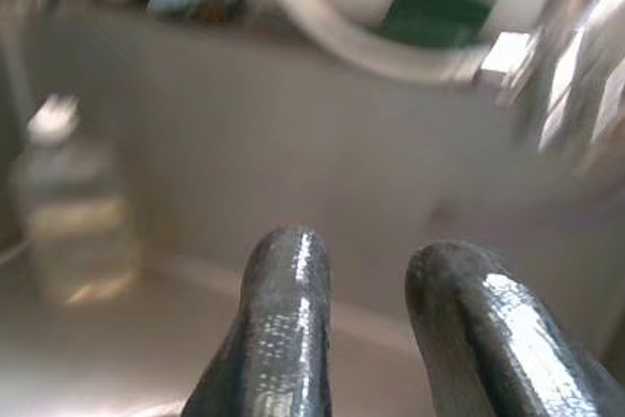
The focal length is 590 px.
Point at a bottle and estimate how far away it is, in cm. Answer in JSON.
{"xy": [73, 206], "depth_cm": 46.2}
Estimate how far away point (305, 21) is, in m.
0.358
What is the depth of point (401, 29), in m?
0.370
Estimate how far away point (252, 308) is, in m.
0.072
